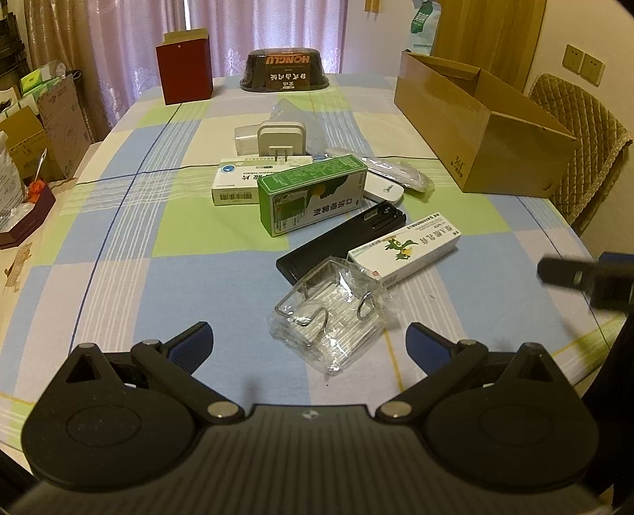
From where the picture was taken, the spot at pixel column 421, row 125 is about 470 mm away.
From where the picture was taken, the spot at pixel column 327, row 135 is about 451 mm away.
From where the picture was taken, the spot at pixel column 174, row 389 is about 65 mm away.
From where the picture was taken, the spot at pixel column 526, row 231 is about 328 mm away.
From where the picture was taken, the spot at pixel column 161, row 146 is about 422 mm away.
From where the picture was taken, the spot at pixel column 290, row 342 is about 220 mm away.
